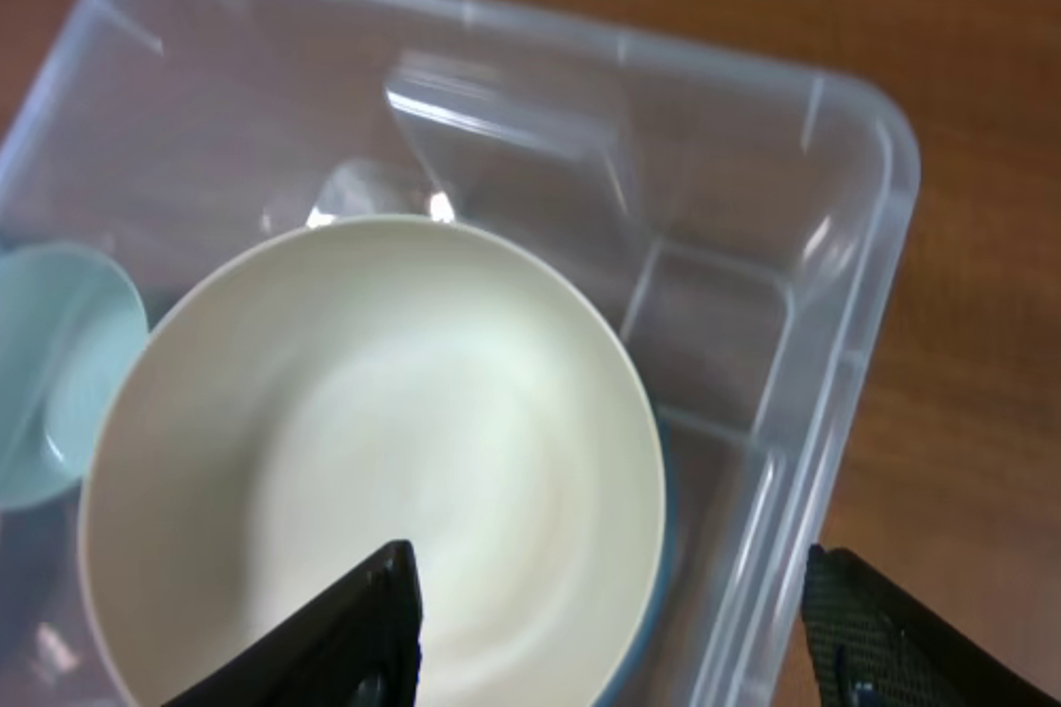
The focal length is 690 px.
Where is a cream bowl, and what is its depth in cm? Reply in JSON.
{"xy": [378, 395], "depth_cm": 29.3}
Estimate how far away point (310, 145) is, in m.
0.365
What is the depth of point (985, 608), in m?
0.271
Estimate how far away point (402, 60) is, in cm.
24.3
